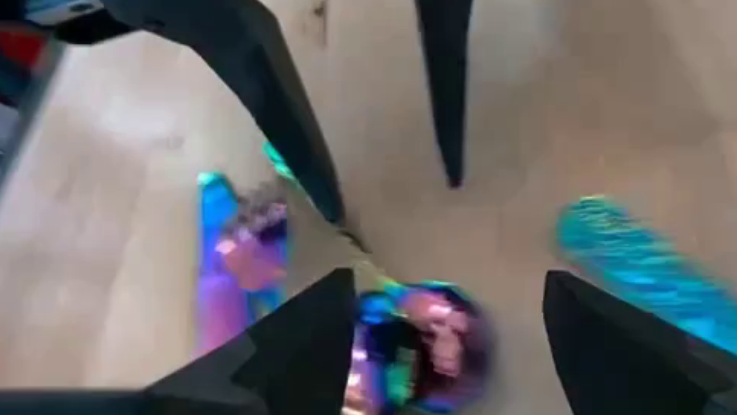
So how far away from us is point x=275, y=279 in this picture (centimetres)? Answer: 16.5 centimetres
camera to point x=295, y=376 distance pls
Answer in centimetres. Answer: 6.5 centimetres
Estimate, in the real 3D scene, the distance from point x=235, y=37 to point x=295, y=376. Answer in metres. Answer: 0.092 metres
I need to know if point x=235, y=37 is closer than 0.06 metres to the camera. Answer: no
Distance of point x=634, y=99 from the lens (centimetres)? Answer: 14.4 centimetres
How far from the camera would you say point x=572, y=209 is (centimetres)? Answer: 13.4 centimetres
